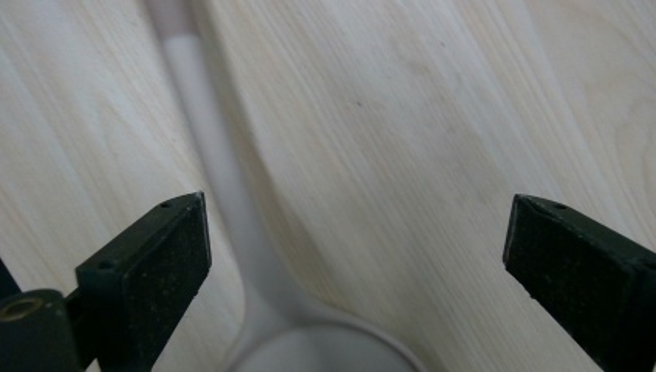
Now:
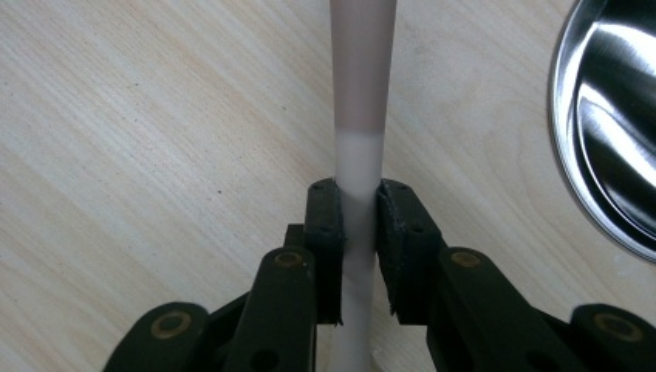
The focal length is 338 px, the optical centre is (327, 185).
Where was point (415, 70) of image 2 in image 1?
[571, 38]
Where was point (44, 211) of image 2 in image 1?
[175, 47]
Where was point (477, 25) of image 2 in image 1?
[639, 16]
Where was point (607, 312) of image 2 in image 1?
on the gripper
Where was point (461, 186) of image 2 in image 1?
[581, 157]
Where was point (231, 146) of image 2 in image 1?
[383, 47]
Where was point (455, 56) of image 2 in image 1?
[611, 37]
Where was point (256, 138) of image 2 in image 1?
[409, 48]
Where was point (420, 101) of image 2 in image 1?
[567, 67]
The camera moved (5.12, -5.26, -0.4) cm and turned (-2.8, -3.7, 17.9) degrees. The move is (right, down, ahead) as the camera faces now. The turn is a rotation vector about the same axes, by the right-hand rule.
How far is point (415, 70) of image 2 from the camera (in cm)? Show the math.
Match in image 1: (571, 38)
Lens distortion: small
Corrected for the turn = (571, 38) rotated by (2.8, 3.7, -17.9) degrees = (548, -67)
Parallax in y = -67 - 70 = -137 px
Pixels from centre = -67 - 185 = -252 px
Depth = (focal length * move down - pixels from centre * move ahead) / parallax = (338 * (-5.26) - (-252) * (-0.4)) / (-137) = (-1777.88 - 100.8) / (-137) = -1878.68 / (-137) = 13.7 cm
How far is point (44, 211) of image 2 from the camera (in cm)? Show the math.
Match in image 1: (175, 47)
Lens distortion: small
Corrected for the turn = (175, 47) rotated by (2.8, 3.7, -17.9) degrees = (161, 82)
Parallax in y = 82 - 211 = -129 px
Pixels from centre = 82 - 185 = -103 px
Depth = (focal length * move down - pixels from centre * move ahead) / parallax = (338 * (-5.26) - (-103) * (-0.4)) / (-129) = (-1777.88 - 41.2) / (-129) = -1819.08 / (-129) = 14.1 cm
